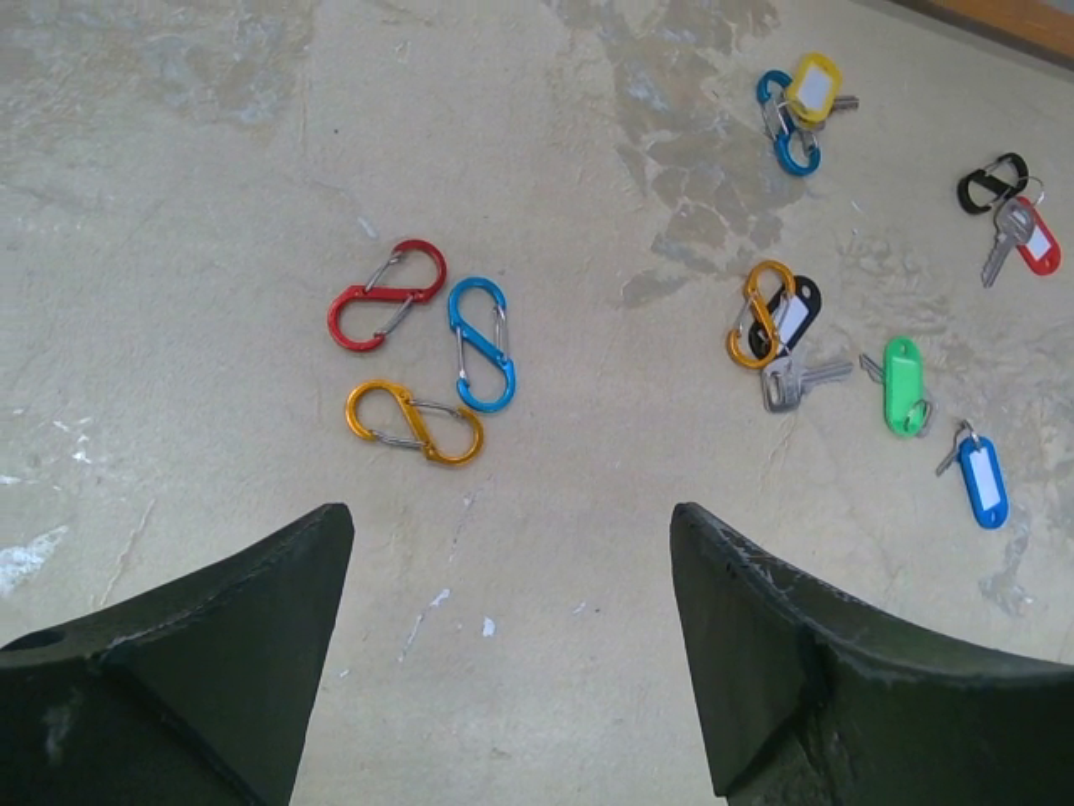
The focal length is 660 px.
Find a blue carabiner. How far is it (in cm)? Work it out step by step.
Pixel: (494, 351)
Edges: (473, 277), (490, 412)
Span in the image = sqrt((490 - 473)^2 + (412 - 277)^2) = 136 px
Actual span: about 5.2 cm
Depth = focal length * actual span / span in the image = 660 * 5.2 / 136 = 25.2 cm
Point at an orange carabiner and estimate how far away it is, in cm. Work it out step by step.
Pixel: (400, 393)
Edges: (347, 401), (481, 443)
Span in the image = sqrt((481 - 347)^2 + (443 - 401)^2) = 140 px
Actual span: about 5.1 cm
Depth = focal length * actual span / span in the image = 660 * 5.1 / 140 = 24.0 cm
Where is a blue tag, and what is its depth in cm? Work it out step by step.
Pixel: (979, 462)
Edges: (972, 438), (998, 527)
Span in the image = sqrt((998 - 972)^2 + (527 - 438)^2) = 93 px
Actual span: about 4.8 cm
Depth = focal length * actual span / span in the image = 660 * 4.8 / 93 = 34.1 cm
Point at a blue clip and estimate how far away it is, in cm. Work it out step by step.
Pixel: (781, 126)
Edges: (768, 73), (806, 175)
Span in the image = sqrt((806 - 768)^2 + (175 - 73)^2) = 109 px
Actual span: about 5.2 cm
Depth = focal length * actual span / span in the image = 660 * 5.2 / 109 = 31.5 cm
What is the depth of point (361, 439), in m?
0.237
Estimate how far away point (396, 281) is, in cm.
24.5
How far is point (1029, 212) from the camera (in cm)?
35.2
